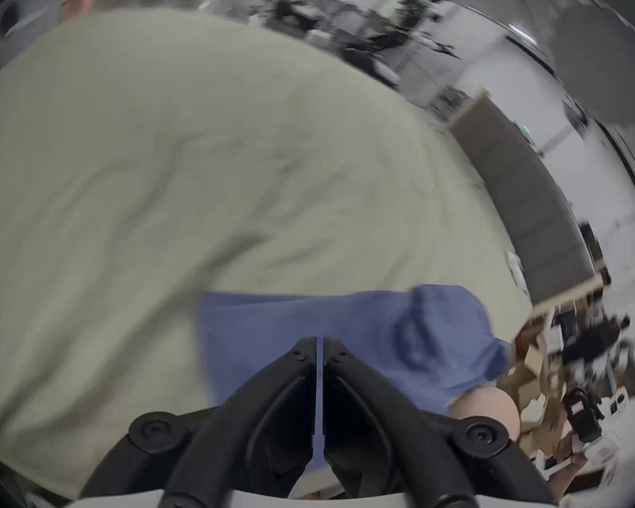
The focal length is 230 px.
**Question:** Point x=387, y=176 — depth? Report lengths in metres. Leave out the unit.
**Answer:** 0.43

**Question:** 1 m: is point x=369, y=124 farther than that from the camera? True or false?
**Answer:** False.

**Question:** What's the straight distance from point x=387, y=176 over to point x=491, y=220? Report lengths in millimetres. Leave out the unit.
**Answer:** 680

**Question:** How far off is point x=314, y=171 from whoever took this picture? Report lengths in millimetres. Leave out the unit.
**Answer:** 320

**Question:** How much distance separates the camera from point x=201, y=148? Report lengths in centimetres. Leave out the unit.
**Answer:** 24

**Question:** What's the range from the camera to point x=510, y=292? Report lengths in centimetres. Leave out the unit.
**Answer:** 59

